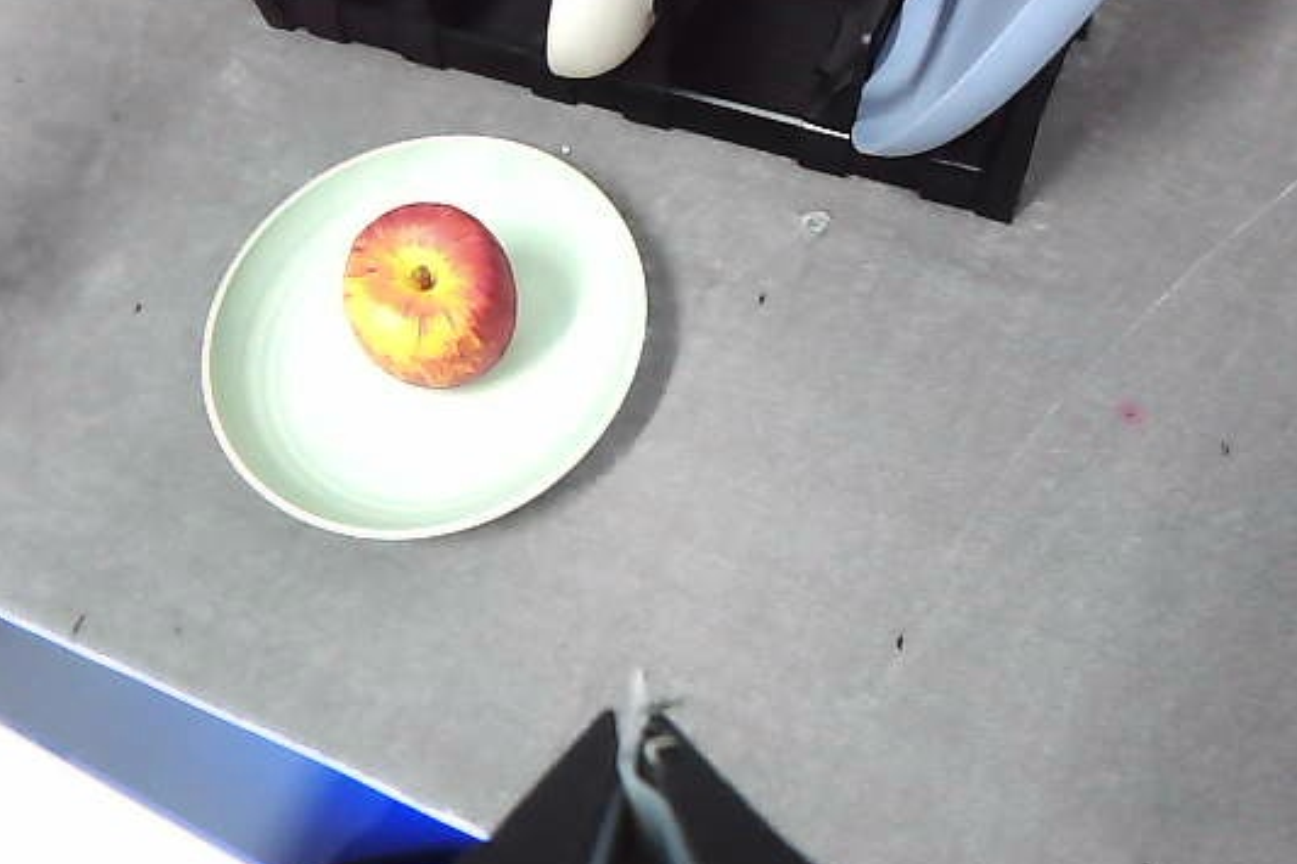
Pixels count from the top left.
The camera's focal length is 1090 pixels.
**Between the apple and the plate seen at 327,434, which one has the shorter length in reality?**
apple

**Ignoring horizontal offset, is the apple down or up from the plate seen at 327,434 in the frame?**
up

